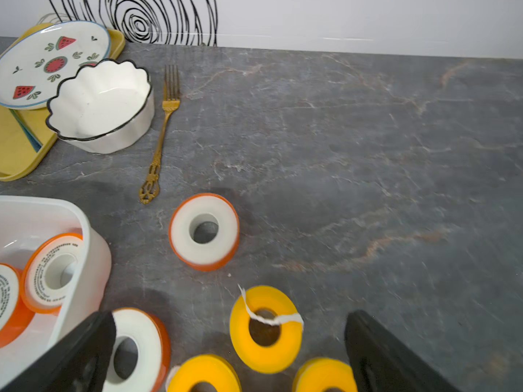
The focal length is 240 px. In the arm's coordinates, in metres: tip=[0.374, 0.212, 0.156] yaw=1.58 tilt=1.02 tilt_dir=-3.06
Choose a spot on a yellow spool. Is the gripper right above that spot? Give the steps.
Yellow spool: at (266, 329)
Going straight down, the gripper lands at: (247, 335)
Gap right in the image ≈ 0.015 m
Gap up in the image ≈ 0.006 m
Image right, in the arm's axes = (cos(yaw), sin(yaw)) = (cos(1.58), sin(1.58)) = (-0.009, 1.000)
Image up, in the arm's axes = (-sin(yaw), cos(yaw)) = (-1.000, -0.009)
Move = gap right × image right + gap up × image up = 0.015 × (-0.009, 1.000) + 0.006 × (-1.000, -0.009) = (-0.006, 0.015) m
Target = tip + move = (0.374, 0.212) + (-0.006, 0.015) = (0.368, 0.227) m
Distance to move = √((-0.006)² + 0.015²) = 0.016 m
Lined up (within 0.02 m)? 0.016 < 0.02, so yes
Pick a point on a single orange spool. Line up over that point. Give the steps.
Single orange spool: at (204, 231)
Going straight down, the gripper lands at: (247, 335)
Gap right in the image ≈ -0.046 m
Gap up in the image ≈ 0.093 m
Image right, in the arm's axes = (cos(yaw), sin(yaw)) = (cos(1.58), sin(1.58)) = (-0.009, 1.000)
Image up, in the arm's axes = (-sin(yaw), cos(yaw)) = (-1.000, -0.009)
Move = gap right × image right + gap up × image up = -0.046 × (-0.009, 1.000) + 0.093 × (-1.000, -0.009) = (-0.093, -0.047) m
Target = tip + move = (0.374, 0.212) + (-0.093, -0.047) = (0.281, 0.165) m
Distance to move = √((-0.093)² + (-0.047)²) = 0.104 m
Lined up before moving (within 0.02 m)? 0.104 ≥ 0.02, so no
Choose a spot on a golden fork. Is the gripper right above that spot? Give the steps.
Golden fork: at (164, 126)
Going straight down, the gripper lands at: (247, 335)
Gap right in the image ≈ -0.108 m
Gap up in the image ≈ 0.235 m
Image right, in the arm's axes = (cos(yaw), sin(yaw)) = (cos(1.58), sin(1.58)) = (-0.009, 1.000)
Image up, in the arm's axes = (-sin(yaw), cos(yaw)) = (-1.000, -0.009)
Move = gap right × image right + gap up × image up = -0.108 × (-0.009, 1.000) + 0.235 × (-1.000, -0.009) = (-0.234, -0.110) m
Target = tip + move = (0.374, 0.212) + (-0.234, -0.110) = (0.140, 0.102) m
Distance to move = √((-0.234)² + (-0.110)²) = 0.259 m
Lined up (within 0.02 m)? 0.259 ≥ 0.02, so no
